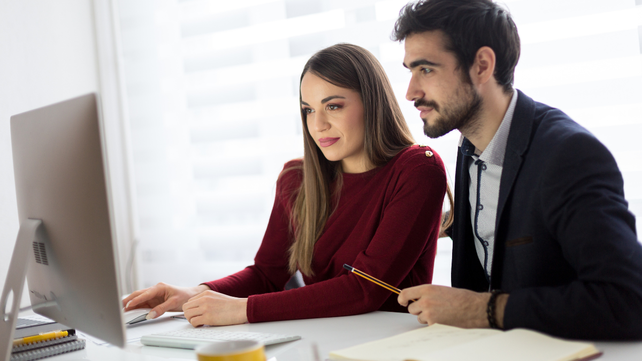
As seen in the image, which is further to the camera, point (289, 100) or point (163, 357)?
point (289, 100)

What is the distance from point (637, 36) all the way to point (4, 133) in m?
2.67

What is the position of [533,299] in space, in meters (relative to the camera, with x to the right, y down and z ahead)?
(0.38, 0.21, 0.86)

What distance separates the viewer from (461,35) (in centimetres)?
118

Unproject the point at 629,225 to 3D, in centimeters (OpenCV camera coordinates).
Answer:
(55, 8, 85)

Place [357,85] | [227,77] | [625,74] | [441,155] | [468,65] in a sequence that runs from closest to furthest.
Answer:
[468,65], [357,85], [625,74], [441,155], [227,77]

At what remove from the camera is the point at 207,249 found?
8.79 ft

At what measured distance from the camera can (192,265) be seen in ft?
8.91

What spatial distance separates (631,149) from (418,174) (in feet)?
3.42

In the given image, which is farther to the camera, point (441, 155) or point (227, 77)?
point (227, 77)

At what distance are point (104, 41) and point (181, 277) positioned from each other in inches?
57.4

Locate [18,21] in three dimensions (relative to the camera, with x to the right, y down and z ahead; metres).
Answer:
(-1.47, -0.78, 2.32)

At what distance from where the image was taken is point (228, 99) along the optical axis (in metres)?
2.59

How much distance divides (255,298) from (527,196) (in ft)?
2.19

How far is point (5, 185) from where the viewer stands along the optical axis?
2193 millimetres

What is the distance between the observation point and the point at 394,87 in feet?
7.18

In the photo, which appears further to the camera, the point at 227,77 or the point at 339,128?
the point at 227,77

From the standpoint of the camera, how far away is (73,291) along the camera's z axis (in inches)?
34.2

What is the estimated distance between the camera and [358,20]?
225cm

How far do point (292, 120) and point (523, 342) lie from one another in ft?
6.08

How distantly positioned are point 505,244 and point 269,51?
1.75 metres

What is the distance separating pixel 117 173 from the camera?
9.36 feet

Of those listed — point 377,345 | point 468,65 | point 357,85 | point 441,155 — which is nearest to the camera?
point 377,345
